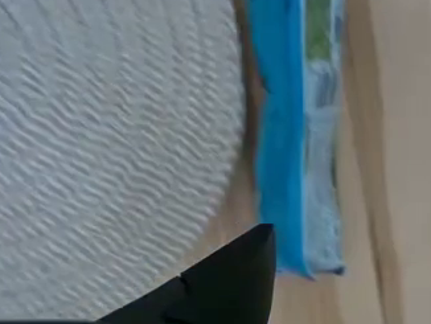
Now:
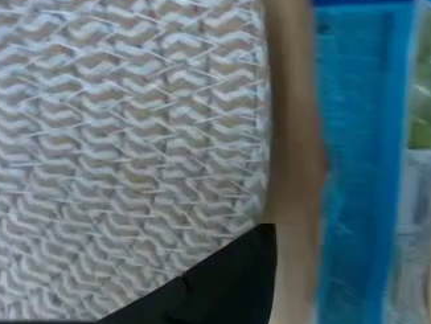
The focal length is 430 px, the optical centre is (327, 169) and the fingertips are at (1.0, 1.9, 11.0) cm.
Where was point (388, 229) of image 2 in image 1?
[300, 114]
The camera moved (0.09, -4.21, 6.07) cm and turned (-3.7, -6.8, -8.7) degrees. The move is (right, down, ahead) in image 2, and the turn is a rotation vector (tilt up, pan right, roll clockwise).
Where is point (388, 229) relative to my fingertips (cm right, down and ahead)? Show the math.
Match in image 1: (300, 114)
Lens distortion: small
Without the rotation = (300, 114) rotated by (3.7, 6.8, 8.7) degrees = (362, 86)
Parallax in y = 86 − 229 = -143 px
Pixels from centre = 86 − 169 = -83 px
Depth = (focal length × move down − pixels from centre × move ahead) ÷ parallax = (430 × (-4.21) − (-83) × 6.07) ÷ (-143) = (-1810.3 − (-503.81)) ÷ (-143) = -1306.49 ÷ (-143) = 9.1 cm
Right of the camera = (x − centre x) × depth ÷ focal length = (388 − 327) × 9.1 ÷ 430 = 1.3 cm
Down from the camera = (y − centre y) × depth ÷ focal length = (229 − 169) × 9.1 ÷ 430 = 1.3 cm
From the fingertips = (right, down, depth) − fingertips = (1.3, 1.3, 9.1) − (1.0, 1.9, 11.0) = (0.3, -0.6, -1.9) cm
Between the fingers? maybe
